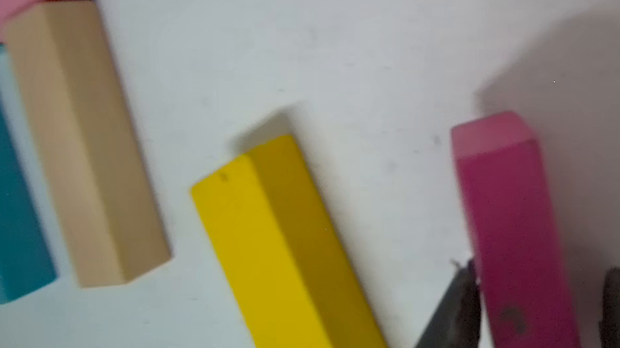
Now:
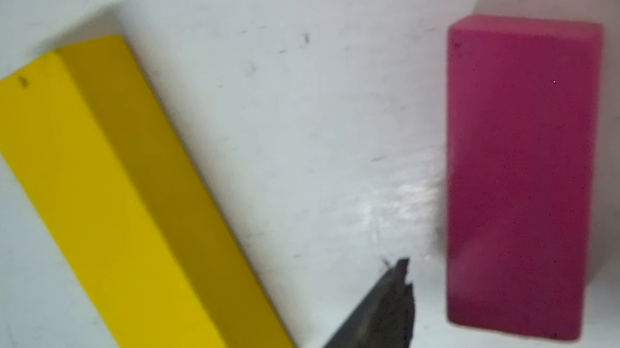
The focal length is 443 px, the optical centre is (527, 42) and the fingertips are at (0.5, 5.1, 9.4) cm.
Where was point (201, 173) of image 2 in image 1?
[349, 256]
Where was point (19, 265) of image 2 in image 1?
[213, 320]
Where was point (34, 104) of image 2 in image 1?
[231, 197]
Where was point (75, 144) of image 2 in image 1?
[258, 232]
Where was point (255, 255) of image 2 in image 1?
[391, 337]
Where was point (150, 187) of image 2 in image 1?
[310, 272]
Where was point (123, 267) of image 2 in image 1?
[289, 341]
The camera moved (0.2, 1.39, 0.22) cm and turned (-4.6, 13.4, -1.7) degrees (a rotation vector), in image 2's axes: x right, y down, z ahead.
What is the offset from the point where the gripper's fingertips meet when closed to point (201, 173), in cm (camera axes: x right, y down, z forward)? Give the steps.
Match in image 1: (349, 256)
Lens distortion: small, but non-square pixels can throw off triangulation
Estimated depth ≈ 11.1 cm
Right of the camera ≈ -8.2 cm
Down from the camera ≈ 3.1 cm
Offset = (right, down, depth) - fingertips = (-8.2, 3.1, 11.1) - (0.5, 5.1, 9.4) = (-8.7, -2.0, 1.7) cm
Is that point where the fingertips would close? no
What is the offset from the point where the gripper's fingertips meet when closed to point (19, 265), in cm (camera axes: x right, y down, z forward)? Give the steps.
Match in image 1: (213, 320)
Lens distortion: small, but non-square pixels can throw off triangulation
Estimated depth ≈ 12.6 cm
Right of the camera ≈ -14.5 cm
Down from the camera ≈ 5.9 cm
Offset = (right, down, depth) - fingertips = (-14.5, 5.9, 12.6) - (0.5, 5.1, 9.4) = (-15.0, 0.8, 3.2) cm
Is that point where the fingertips would close? no
